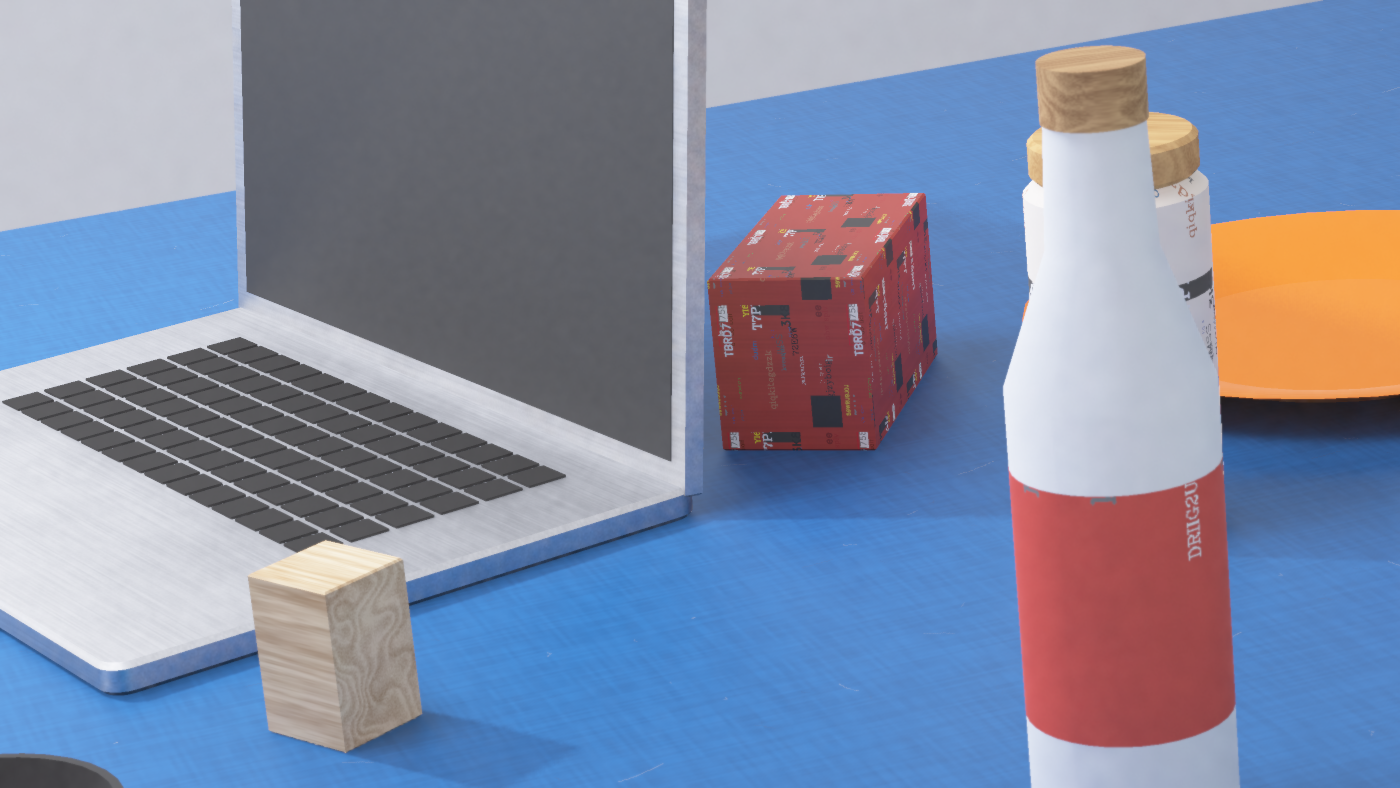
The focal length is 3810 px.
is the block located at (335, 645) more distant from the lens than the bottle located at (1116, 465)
yes

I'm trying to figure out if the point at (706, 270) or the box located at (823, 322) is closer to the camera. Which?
box located at (823, 322)

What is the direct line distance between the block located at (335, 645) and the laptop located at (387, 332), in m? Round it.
0.4

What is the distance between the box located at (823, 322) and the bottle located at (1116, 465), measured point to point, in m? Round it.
0.4

